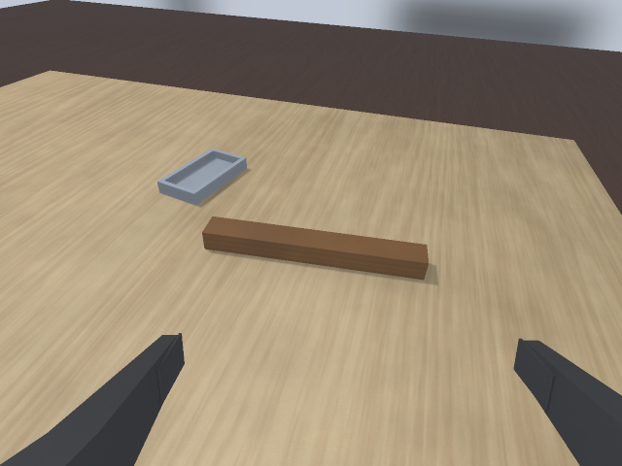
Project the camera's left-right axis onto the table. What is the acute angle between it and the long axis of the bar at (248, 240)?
10°

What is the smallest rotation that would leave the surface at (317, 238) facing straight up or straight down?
0°

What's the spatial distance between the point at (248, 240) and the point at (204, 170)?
13.7 centimetres

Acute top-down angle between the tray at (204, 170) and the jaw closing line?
64°

